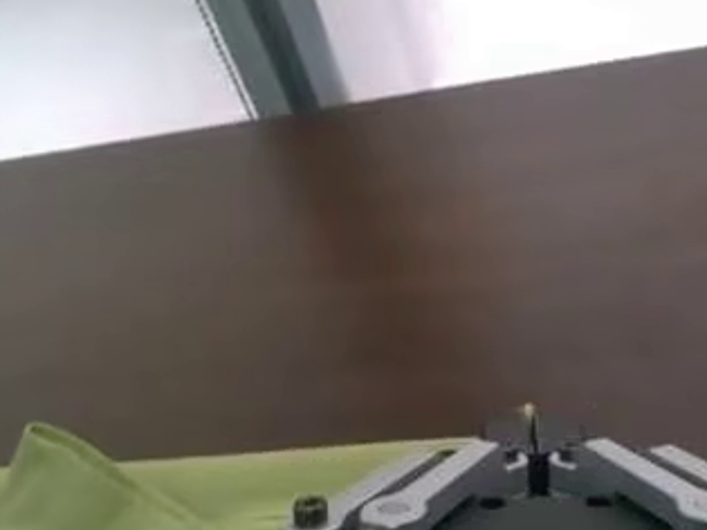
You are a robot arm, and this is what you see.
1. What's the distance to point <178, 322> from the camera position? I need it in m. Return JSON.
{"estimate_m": 0.374}
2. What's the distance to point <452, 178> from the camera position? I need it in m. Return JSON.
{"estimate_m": 0.396}
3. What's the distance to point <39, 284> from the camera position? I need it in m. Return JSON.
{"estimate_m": 0.458}
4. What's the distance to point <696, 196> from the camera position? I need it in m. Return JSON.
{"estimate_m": 0.312}
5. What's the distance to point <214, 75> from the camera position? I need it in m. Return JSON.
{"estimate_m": 0.741}
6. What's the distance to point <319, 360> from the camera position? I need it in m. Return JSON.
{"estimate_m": 0.315}
